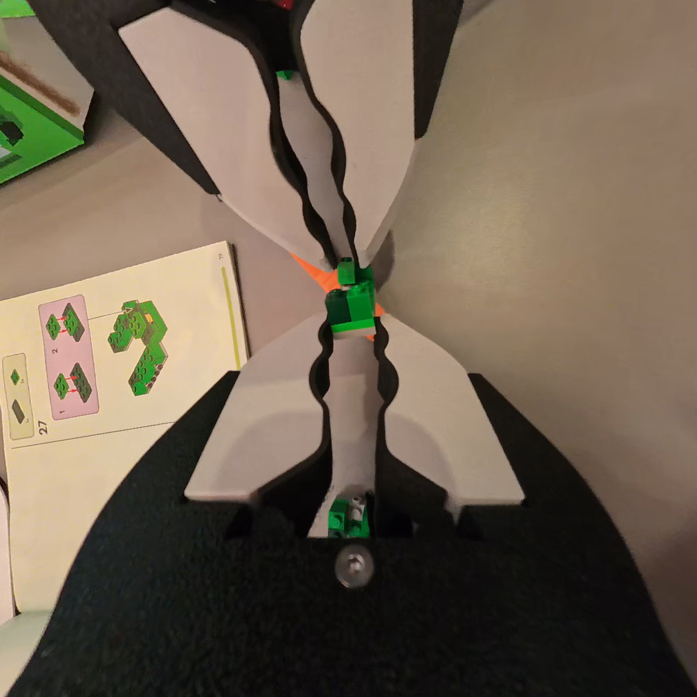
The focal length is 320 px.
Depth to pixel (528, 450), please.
7.3 centimeters

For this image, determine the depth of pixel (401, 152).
9.5 centimeters

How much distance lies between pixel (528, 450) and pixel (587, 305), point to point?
11.6 centimeters

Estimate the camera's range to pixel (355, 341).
17.3 centimeters

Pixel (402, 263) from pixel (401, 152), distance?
7.5 centimeters

